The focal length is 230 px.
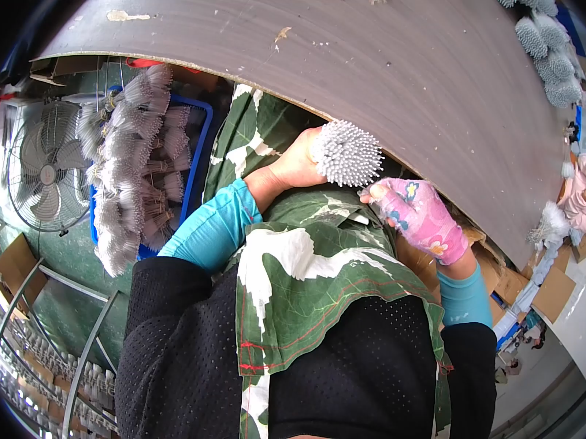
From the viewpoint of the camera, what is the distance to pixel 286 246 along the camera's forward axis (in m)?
0.19

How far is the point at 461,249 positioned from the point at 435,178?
145mm

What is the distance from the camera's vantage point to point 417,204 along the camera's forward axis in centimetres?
21.2

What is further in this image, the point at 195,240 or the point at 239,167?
the point at 239,167

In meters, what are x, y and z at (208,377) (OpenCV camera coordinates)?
(-0.061, 0.109, 0.120)

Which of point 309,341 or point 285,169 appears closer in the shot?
point 309,341

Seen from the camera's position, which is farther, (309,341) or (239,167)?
(239,167)

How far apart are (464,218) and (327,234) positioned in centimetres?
44.0

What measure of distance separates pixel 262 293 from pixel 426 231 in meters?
0.17

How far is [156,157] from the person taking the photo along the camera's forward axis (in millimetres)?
607

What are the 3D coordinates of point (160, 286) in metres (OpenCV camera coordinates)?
(-0.145, 0.070, 0.204)

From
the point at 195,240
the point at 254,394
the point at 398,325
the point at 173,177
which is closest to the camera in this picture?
the point at 254,394

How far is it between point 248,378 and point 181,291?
0.406ft

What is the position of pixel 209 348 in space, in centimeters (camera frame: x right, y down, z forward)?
(-6.4, 9.6, 14.0)

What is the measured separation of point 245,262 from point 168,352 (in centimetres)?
10.2

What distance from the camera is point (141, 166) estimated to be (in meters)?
0.50

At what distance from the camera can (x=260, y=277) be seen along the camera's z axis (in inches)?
6.70

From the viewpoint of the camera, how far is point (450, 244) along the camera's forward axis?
19.8cm

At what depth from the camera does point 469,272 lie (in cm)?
20.4

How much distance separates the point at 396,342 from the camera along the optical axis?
16.2cm

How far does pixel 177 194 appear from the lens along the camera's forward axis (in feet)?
2.14

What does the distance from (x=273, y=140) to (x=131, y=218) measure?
0.48 m

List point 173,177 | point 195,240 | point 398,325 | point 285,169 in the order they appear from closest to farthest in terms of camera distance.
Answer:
point 398,325
point 195,240
point 285,169
point 173,177
